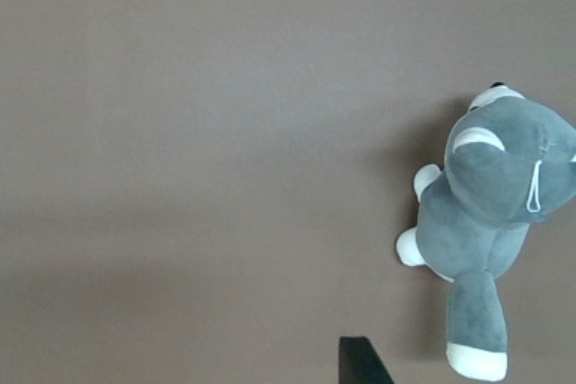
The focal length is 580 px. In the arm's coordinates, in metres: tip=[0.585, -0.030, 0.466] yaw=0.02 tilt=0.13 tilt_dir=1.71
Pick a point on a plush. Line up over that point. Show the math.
Plush: at (518, 162)
Where the gripper would land: (200, 198)
Error right in the picture ~ 0.271 m
Error up in the picture ~ 0.039 m
Picture right, in the arm's axes = (cos(yaw), sin(yaw)) = (cos(0.02), sin(0.02)) = (1.000, 0.020)
Picture up, in the arm's axes = (-sin(yaw), cos(yaw)) = (-0.020, 1.000)
Move = error right * picture right + error up * picture up = 0.271 * (1.000, 0.020) + 0.039 * (-0.020, 1.000) = (0.270, 0.044) m
Goal = tip + move = (0.585, -0.030) + (0.270, 0.044) = (0.855, 0.014) m
Length of the move = sqrt(0.270**2 + 0.044**2) = 0.274 m
Lined up already (within 0.02 m)? 0.274 >= 0.02, so no
